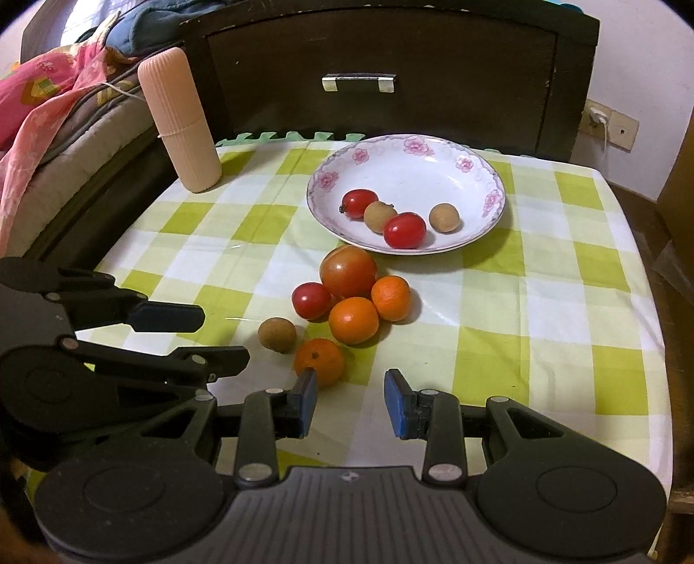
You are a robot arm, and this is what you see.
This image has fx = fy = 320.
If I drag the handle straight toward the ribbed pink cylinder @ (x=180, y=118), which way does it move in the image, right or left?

Left.

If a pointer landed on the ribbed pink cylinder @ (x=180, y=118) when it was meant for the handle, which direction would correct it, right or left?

Right.

